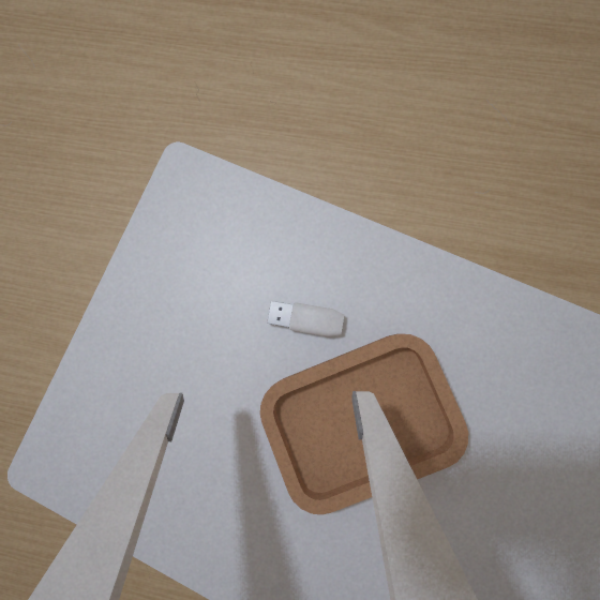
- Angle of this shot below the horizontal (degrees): 82
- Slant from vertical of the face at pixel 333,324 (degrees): 81
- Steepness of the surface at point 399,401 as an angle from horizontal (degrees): 0
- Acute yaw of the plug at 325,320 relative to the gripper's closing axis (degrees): 10
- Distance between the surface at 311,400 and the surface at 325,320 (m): 0.040
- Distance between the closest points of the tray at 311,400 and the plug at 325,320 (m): 0.009
